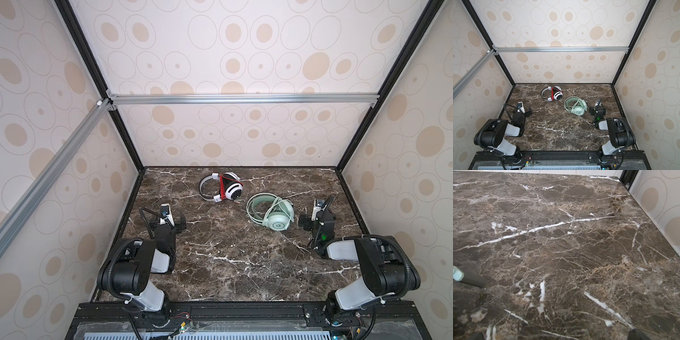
[INFO] wrist-cam fingertip alignment to the plug seen at (x=454, y=273): left 9.2cm, then up 1.3cm
[INFO] gripper approach offset of the plug seen at (x=454, y=273): 5.1cm
